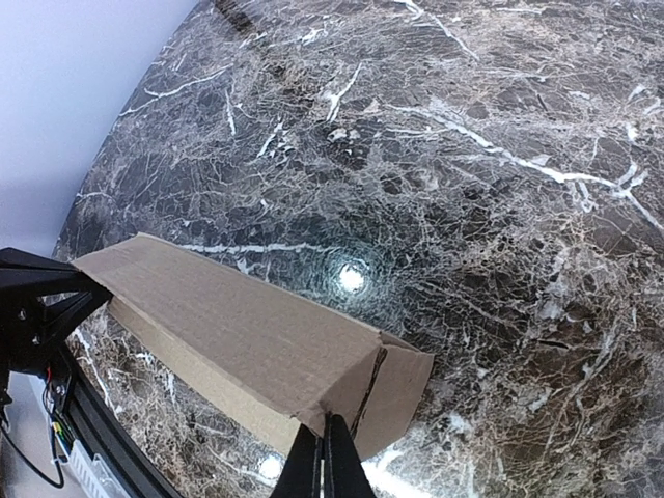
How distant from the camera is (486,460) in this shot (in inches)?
6.14

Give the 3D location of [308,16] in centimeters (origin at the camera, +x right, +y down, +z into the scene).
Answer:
(-1.6, -28.1, 36.5)

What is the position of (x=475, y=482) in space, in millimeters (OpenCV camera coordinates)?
(84, 128, 154)

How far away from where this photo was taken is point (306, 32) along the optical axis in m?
0.352

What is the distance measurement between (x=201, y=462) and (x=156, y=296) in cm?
17.4

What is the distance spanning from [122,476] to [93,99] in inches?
23.90

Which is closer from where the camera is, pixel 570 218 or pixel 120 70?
pixel 570 218

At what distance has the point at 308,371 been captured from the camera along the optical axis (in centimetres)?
10.4

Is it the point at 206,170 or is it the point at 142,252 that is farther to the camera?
the point at 206,170

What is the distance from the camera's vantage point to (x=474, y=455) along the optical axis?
0.160 meters

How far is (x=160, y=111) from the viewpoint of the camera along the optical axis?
45.3 centimetres

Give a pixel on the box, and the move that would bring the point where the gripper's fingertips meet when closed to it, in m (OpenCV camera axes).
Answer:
[229, 323], offset (-0.035, -0.025, 0.034)

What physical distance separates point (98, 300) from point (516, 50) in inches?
13.99

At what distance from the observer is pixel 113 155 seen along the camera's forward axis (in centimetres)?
48.7

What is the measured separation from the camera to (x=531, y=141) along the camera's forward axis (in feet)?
0.656

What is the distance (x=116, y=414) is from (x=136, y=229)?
0.208 metres

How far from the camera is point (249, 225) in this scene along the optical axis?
288 mm

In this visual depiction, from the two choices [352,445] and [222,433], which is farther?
[222,433]
